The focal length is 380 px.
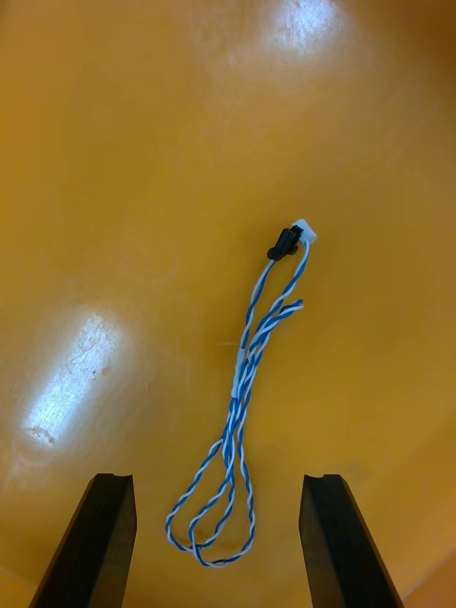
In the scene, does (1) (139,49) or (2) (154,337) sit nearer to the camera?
(1) (139,49)

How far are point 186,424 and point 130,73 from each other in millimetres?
133

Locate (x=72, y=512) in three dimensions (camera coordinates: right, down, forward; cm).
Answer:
(-6.9, 9.8, 17.4)

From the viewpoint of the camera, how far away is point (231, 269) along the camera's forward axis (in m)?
0.139

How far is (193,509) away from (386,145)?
0.168 meters

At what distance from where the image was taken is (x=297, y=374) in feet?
0.490

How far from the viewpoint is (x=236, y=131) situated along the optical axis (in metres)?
0.127

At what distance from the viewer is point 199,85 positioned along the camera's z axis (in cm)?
12.4

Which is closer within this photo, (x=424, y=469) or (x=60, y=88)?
(x=60, y=88)

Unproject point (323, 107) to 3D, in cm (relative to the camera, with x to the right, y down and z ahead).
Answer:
(3.4, -6.5, 12.4)

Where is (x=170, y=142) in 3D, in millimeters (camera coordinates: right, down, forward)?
(-17, -56, 129)

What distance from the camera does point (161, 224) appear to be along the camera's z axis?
0.136 meters

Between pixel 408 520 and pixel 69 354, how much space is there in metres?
0.165

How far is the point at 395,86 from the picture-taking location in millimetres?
121

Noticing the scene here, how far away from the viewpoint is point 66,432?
0.532 ft

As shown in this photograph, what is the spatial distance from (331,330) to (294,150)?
67 mm

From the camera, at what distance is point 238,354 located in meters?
0.147

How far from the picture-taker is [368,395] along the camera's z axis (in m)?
0.150

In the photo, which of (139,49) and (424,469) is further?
(424,469)

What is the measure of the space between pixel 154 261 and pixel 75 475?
106 mm

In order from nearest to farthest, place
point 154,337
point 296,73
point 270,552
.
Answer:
point 296,73, point 154,337, point 270,552

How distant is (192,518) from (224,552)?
2.5 cm

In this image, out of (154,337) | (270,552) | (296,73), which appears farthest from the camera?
(270,552)
